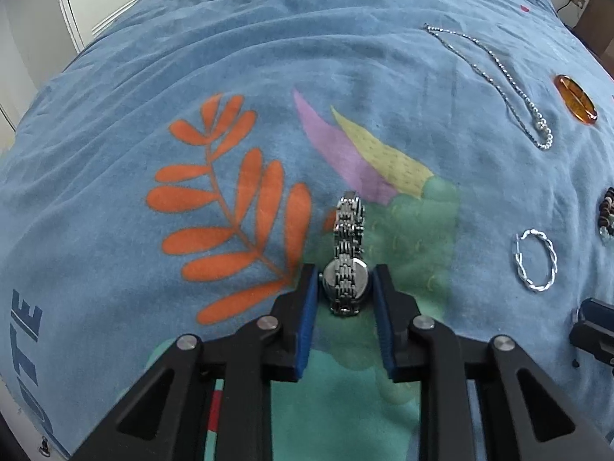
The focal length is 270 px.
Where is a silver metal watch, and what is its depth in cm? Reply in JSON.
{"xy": [348, 257], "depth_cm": 11.4}
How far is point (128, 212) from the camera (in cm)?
11.1
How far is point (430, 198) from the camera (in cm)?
13.6
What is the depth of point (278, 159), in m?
0.14
